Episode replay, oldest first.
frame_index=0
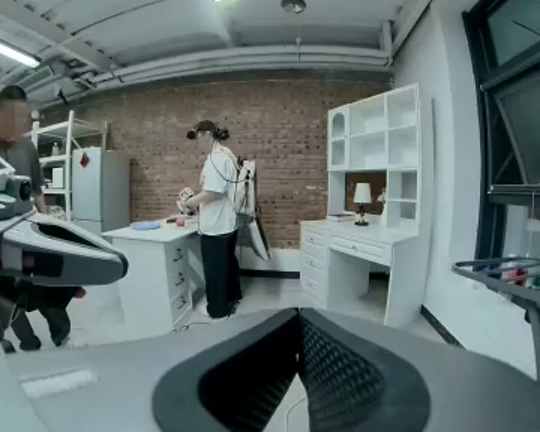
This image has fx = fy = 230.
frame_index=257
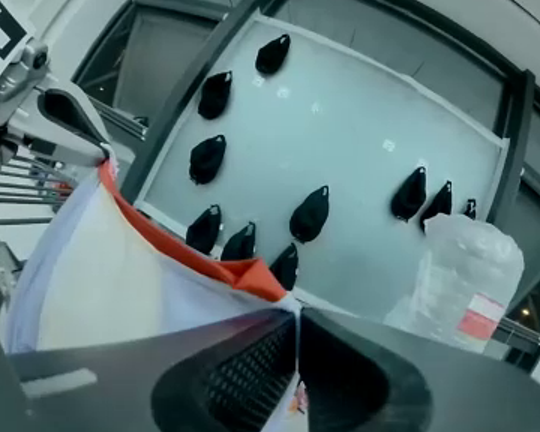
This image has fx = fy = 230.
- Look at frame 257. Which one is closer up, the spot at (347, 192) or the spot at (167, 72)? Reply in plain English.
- The spot at (347, 192).
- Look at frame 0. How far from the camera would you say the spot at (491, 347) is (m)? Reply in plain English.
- Its depth is about 0.8 m.
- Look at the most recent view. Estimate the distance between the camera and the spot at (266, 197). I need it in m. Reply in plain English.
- 1.0 m from the camera.
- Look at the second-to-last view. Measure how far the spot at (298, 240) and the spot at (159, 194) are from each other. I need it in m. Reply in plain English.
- That's roughly 1.8 m.
